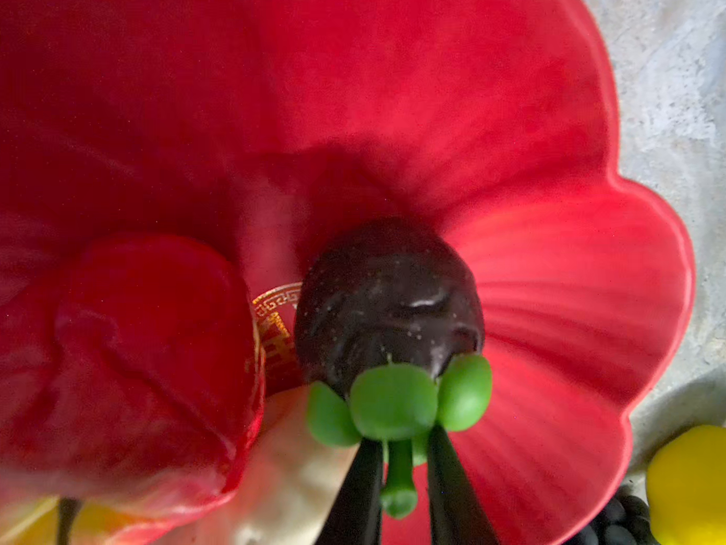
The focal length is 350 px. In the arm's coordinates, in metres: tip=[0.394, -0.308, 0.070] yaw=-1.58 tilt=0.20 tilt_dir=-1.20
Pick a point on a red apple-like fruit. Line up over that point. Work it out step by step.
Red apple-like fruit: at (126, 352)
Where the gripper would land: (399, 444)
Offset right in the picture ~ -0.056 m
Offset up in the picture ~ 0.035 m
Picture right, in the arm's axes = (cos(yaw), sin(yaw)) = (cos(-1.58), sin(-1.58)) = (-0.009, -1.000)
Picture up, in the arm's axes = (-sin(yaw), cos(yaw)) = (1.000, -0.009)
Move = offset right * picture right + offset up * picture up = -0.056 * (-0.009, -1.000) + 0.035 * (1.000, -0.009) = (0.036, 0.056) m
Target = tip + move = (0.394, -0.308) + (0.036, 0.056) = (0.430, -0.252) m
Length of the move = sqrt(0.036**2 + 0.056**2) = 0.067 m
Lined up already (within 0.02 m)? 0.067 >= 0.02, so no
